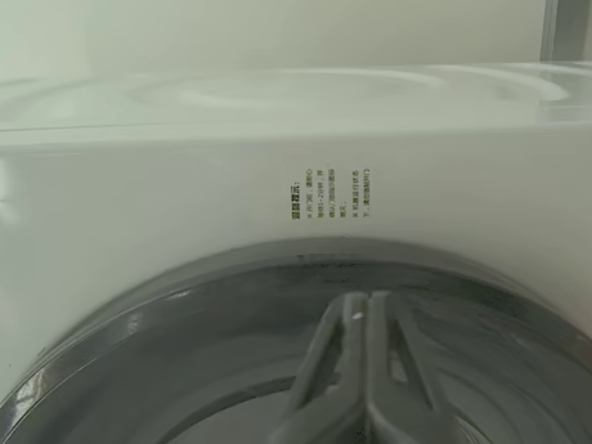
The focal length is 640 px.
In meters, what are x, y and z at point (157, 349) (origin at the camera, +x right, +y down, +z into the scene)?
(-0.080, 0.075, 0.387)

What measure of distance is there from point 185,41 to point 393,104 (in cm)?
61.9

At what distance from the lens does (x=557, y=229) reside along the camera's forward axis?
0.388 m

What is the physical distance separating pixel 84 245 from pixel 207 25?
673 mm

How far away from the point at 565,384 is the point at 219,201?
0.810 ft

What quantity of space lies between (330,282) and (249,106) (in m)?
0.155

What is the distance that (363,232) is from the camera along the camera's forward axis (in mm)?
387

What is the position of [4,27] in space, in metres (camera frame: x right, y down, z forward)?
(-0.401, -0.268, 0.996)

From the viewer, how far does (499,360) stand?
389 mm

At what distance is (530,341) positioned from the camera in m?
0.377

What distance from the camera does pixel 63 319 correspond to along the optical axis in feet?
1.321

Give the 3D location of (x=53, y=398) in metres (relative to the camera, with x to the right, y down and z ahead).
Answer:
(-0.140, 0.104, 0.388)

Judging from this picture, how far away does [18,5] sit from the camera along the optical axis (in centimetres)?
98.7

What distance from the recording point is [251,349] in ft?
1.289

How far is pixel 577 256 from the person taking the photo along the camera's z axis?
0.392 meters

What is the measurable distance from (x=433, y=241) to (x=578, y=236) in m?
0.096

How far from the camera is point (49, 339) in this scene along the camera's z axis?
40.6 centimetres

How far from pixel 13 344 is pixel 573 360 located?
34.6 centimetres
